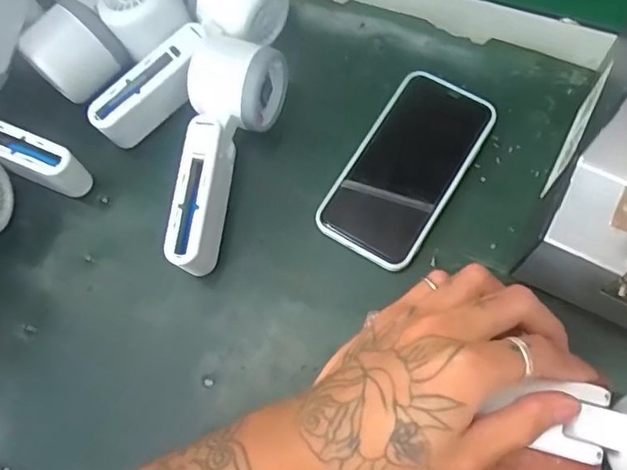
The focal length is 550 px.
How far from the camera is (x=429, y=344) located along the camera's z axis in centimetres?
25.4

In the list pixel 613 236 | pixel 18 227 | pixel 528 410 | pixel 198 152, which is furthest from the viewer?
pixel 18 227

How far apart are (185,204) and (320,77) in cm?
15.1

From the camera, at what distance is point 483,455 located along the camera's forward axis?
0.250 metres

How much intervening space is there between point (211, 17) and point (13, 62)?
0.462 feet

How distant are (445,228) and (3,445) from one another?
13.63 inches

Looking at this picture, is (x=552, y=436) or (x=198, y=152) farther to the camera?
(x=198, y=152)

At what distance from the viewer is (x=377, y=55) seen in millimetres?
428

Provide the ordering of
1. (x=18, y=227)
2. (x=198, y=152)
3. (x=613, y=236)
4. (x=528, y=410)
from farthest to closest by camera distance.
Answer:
(x=18, y=227) > (x=198, y=152) > (x=613, y=236) > (x=528, y=410)

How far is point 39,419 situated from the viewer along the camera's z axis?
0.401 m

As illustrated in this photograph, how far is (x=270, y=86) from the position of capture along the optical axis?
1.319 ft

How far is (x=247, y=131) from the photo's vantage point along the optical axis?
1.320 ft

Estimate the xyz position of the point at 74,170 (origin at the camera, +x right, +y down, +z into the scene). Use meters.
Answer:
(-0.161, -0.043, 0.385)

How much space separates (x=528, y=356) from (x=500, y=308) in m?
0.029

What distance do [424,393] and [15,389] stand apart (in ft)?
0.959

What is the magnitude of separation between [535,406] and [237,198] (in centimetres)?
24.1

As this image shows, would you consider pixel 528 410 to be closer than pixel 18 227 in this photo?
Yes

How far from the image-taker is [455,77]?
41.3cm

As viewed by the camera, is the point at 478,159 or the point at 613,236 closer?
the point at 613,236

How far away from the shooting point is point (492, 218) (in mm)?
377

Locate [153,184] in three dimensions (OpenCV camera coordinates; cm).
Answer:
(-11.6, -3.6, 41.1)

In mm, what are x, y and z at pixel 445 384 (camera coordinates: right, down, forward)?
(60, 68, 241)

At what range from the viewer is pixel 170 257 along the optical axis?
0.348 m
